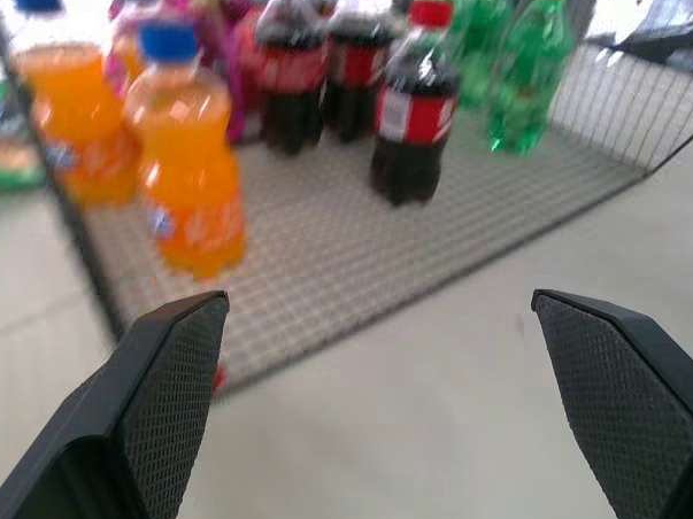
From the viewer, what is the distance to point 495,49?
1.552 feet

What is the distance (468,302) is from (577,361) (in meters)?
0.218

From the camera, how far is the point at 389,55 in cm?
39.9

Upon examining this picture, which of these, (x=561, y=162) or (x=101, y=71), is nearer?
(x=101, y=71)

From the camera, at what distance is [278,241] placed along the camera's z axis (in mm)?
341

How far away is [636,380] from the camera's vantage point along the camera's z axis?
0.069 metres

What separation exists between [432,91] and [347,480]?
25.1 cm

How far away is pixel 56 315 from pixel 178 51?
18.1 cm

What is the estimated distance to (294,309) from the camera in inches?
11.49

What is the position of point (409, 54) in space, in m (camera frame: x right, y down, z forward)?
(0.044, -0.144, 0.316)

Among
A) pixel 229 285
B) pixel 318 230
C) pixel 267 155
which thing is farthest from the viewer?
pixel 267 155

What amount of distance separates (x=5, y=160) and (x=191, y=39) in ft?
0.849

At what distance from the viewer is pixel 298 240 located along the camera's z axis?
1.127 feet

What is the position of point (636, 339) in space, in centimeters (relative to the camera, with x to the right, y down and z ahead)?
(4.6, 1.3, 7.2)

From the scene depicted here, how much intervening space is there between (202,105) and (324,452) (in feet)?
0.627

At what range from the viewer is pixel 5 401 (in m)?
0.233

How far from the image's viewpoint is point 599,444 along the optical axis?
0.080m

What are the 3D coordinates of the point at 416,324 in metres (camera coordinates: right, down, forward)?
(0.044, 0.041, 0.286)

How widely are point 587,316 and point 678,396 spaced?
0.024 m

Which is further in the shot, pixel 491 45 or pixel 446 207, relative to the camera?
pixel 491 45

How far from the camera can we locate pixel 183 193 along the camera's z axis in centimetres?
25.6

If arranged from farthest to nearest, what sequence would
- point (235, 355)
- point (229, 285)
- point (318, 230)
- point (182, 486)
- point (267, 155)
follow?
1. point (267, 155)
2. point (318, 230)
3. point (229, 285)
4. point (235, 355)
5. point (182, 486)

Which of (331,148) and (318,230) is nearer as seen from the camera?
(318,230)
